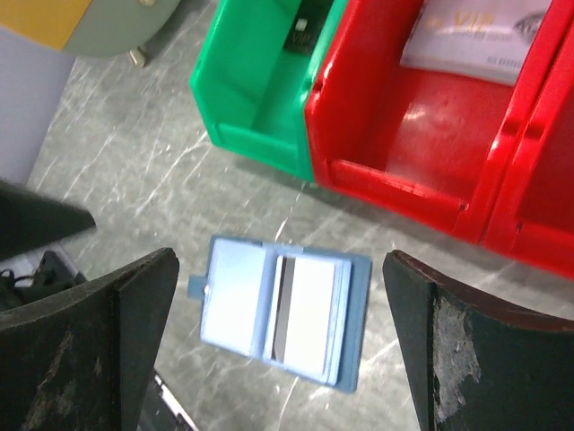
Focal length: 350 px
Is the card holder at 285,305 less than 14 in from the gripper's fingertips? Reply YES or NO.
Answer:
YES
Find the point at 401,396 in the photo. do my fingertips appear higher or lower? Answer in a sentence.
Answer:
The fingertips are higher in the photo.
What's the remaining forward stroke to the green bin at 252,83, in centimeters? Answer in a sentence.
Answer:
The approach-axis offset between the TCP and the green bin at 252,83 is 22.0 cm.
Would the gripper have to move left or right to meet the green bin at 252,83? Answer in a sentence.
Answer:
The lateral correction needed for the green bin at 252,83 is to the left.
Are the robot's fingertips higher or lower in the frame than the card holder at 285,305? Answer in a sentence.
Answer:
In the frame, the robot's fingertips appear higher than the card holder at 285,305.
